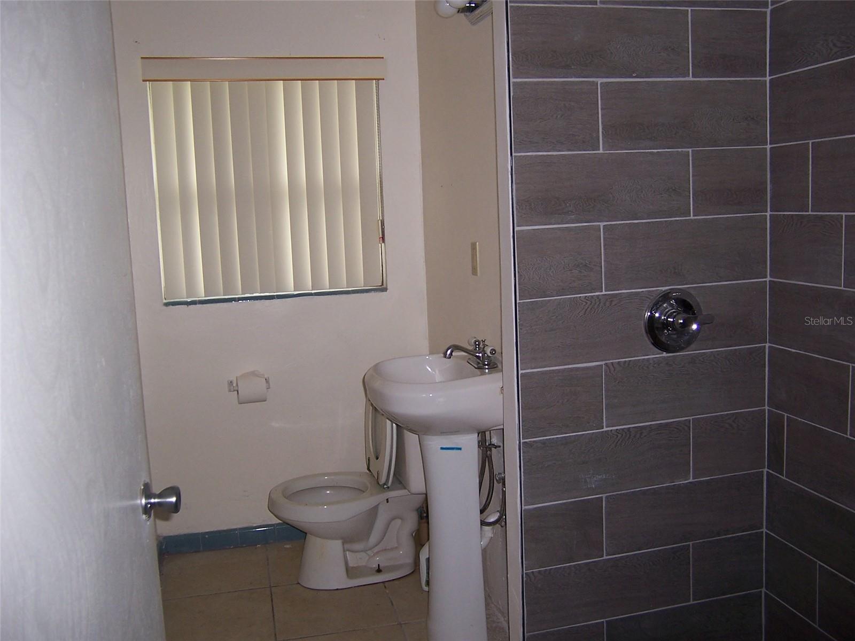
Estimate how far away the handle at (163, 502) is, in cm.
140.0
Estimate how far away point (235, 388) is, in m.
3.278
